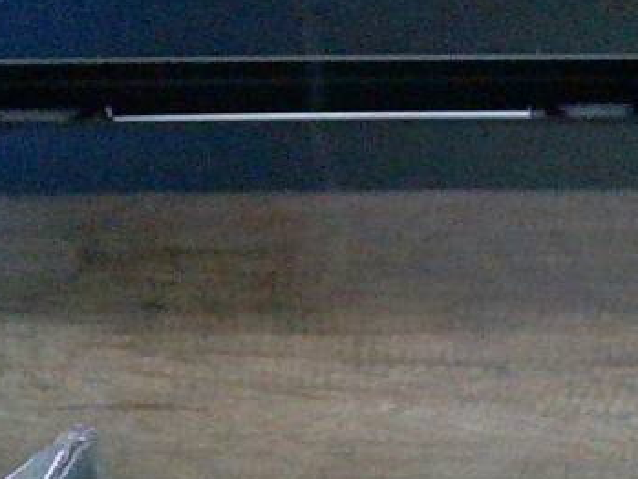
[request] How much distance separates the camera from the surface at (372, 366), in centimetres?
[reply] Maybe 27.4 cm.
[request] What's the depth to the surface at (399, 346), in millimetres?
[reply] It's roughly 270 mm from the lens.
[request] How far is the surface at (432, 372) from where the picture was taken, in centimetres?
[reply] 27.5 cm, roughly.
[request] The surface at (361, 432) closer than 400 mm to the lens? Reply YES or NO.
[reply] YES
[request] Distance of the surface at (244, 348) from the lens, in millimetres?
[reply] The depth is 273 mm.
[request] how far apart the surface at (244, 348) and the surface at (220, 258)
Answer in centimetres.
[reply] roughly 3.8 cm
